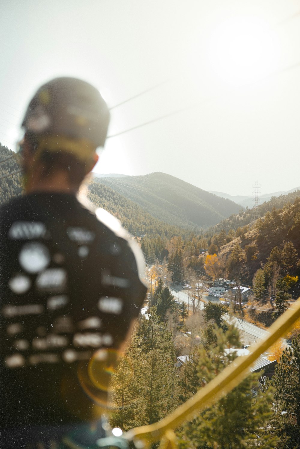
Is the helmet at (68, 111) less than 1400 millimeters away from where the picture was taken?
yes
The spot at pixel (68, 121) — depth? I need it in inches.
28.5 inches
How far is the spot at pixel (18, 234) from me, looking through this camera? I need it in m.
0.584 meters
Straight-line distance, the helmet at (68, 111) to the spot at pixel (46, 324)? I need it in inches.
21.2 inches
